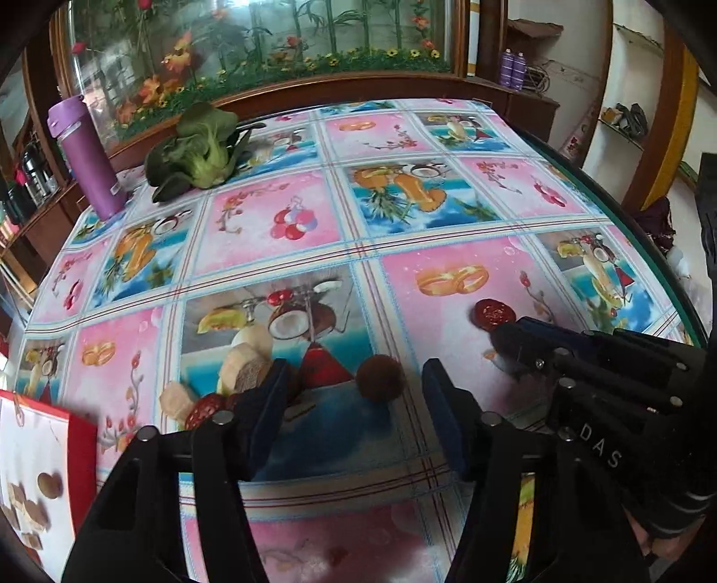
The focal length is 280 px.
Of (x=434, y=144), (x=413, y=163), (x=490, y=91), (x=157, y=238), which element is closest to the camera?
(x=157, y=238)

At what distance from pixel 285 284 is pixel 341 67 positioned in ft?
3.804

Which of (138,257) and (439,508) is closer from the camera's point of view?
(439,508)

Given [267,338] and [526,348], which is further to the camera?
[267,338]

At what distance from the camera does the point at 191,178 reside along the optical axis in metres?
0.261

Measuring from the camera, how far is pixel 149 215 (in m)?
0.260

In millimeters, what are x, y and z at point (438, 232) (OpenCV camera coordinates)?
(64, -50, 204)

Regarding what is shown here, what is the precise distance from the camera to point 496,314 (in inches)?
5.92

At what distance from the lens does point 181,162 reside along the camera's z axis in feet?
0.769

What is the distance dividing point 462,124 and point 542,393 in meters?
0.401

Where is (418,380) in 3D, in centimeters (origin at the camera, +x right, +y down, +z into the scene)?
(3.3, 4.5, 13.7)

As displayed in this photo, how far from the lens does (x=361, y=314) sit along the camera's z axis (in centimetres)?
16.3

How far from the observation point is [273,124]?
0.363 meters

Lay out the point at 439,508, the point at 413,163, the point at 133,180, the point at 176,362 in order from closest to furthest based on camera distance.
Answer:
1. the point at 439,508
2. the point at 176,362
3. the point at 413,163
4. the point at 133,180

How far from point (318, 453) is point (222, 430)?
6.6cm

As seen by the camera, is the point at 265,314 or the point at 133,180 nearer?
the point at 265,314

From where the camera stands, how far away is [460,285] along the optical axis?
0.566 feet

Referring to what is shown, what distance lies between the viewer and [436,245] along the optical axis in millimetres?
195

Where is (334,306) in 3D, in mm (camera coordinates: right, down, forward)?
(-13, 7, 167)

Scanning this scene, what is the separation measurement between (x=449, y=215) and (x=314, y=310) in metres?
0.140

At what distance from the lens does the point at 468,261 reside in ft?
0.608

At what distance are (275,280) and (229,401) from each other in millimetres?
89

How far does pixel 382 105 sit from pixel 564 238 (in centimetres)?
35.1
